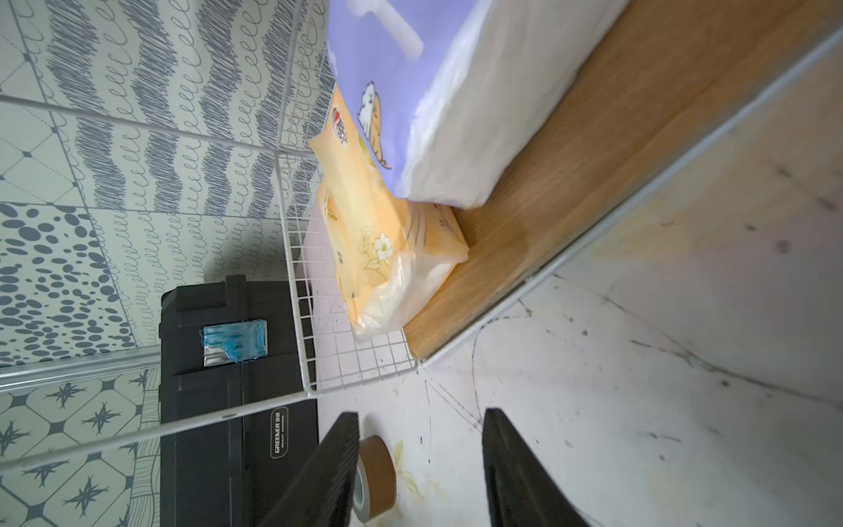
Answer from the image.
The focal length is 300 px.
Input: If the purple pack at [411, 81] and the yellow-orange pack at [374, 228] were towed in a line straight toward the camera, would the purple pack at [411, 81] be in front?
Output: yes
Input: Does a band rising from the image's bottom edge touch the purple pack at [411, 81] before it touches the yellow-orange pack at [374, 228]?
Output: no
